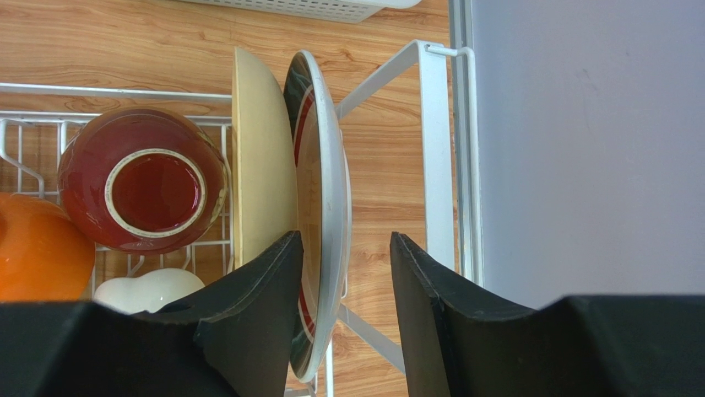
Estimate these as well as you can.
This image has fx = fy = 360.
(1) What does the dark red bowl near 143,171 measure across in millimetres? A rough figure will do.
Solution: Around 110 mm.
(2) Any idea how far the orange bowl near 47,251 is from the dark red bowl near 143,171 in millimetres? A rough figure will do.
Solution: Around 86 mm.
